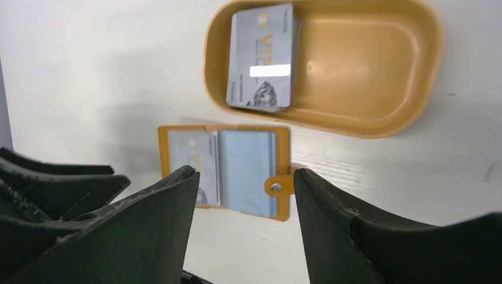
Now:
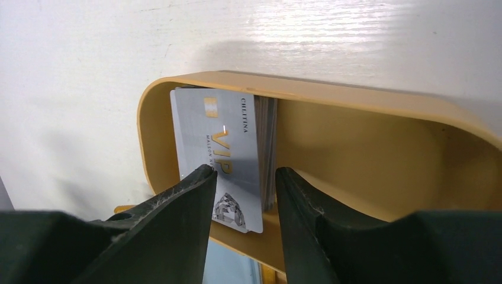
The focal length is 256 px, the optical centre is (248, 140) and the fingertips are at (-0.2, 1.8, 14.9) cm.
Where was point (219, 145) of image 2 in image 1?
[265, 45]
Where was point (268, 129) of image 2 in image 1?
[296, 32]
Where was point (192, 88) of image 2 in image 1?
[250, 9]
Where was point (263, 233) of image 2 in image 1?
[289, 106]
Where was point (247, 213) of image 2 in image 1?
[279, 91]
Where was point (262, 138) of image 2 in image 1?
[293, 37]
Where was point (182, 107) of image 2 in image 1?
[240, 24]
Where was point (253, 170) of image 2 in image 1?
[286, 59]
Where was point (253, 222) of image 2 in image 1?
[282, 98]
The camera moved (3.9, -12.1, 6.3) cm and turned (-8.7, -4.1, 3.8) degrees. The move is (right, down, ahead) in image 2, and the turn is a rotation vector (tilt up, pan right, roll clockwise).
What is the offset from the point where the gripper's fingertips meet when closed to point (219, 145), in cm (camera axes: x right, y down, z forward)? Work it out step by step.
Same point in image 1: (265, 45)
Lens distortion: small
Corrected for the turn = (265, 45) rotated by (8.7, 4.1, -3.8) degrees = (277, -5)
Parallax in y = -5 − 145 = -150 px
Pixels from centre = -5 − 140 = -145 px
Depth = (focal length × move down − pixels from centre × move ahead) ÷ parallax = (256 × (-12.1) − (-145) × 6.3) ÷ (-150) = (-3097.6 − (-913.5)) ÷ (-150) = -2184.1 ÷ (-150) = 14.6 cm
Right of the camera = (x − centre x) × depth ÷ focal length = (219 − 248) × 14.6 ÷ 256 = -1.7 cm
Down from the camera = (y − centre y) × depth ÷ focal length = (145 − 140) × 14.6 ÷ 256 = 0.3 cm
Offset = (right, down, depth) − fingertips = (-1.7, 0.3, 14.6) − (-0.2, 1.8, 14.9) = (-1.5, -1.5, -0.3) cm
Between the fingers? maybe
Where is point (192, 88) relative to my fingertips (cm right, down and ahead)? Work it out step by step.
Same point in image 1: (250, 9)
Lens distortion: small
Corrected for the turn = (250, 9) rotated by (8.7, 4.1, -3.8) degrees = (259, -45)
Parallax in y = -45 − 88 = -133 px
Pixels from centre = -45 − 140 = -185 px
Depth = (focal length × move down − pixels from centre × move ahead) ÷ parallax = (256 × (-12.1) − (-185) × 6.3) ÷ (-133) = (-3097.6 − (-1165.5)) ÷ (-133) = -1932.1 ÷ (-133) = 14.5 cm
Right of the camera = (x − centre x) × depth ÷ focal length = (192 − 248) × 14.5 ÷ 256 = -3.2 cm
Down from the camera = (y − centre y) × depth ÷ focal length = (88 − 140) × 14.5 ÷ 256 = -2.9 cm
Offset = (right, down, depth) − fingertips = (-3.2, -2.9, 14.5) − (-0.2, 1.8, 14.9) = (-3.0, -4.7, -0.4) cm
Between the fingers? no
